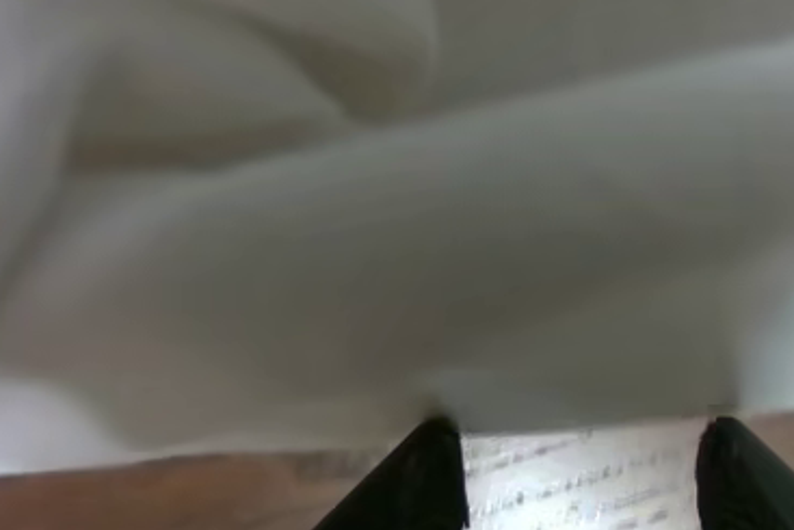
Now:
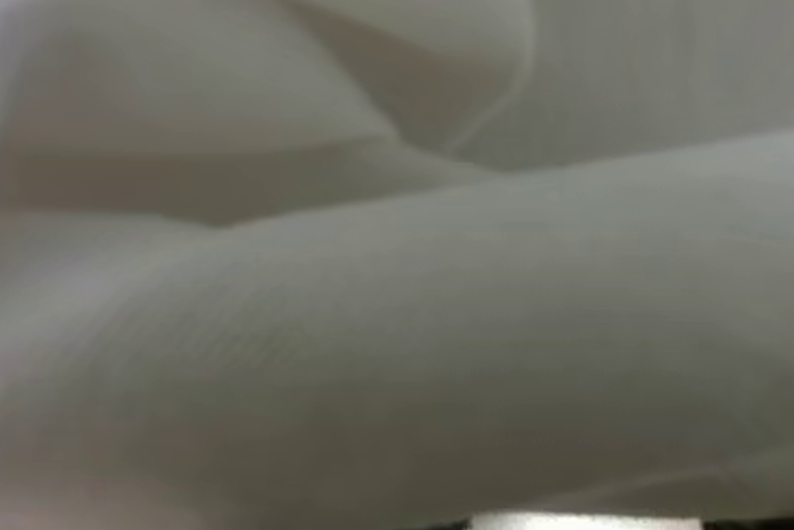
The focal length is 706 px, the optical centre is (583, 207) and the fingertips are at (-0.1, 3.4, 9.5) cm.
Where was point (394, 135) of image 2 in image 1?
[338, 110]
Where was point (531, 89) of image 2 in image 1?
[436, 71]
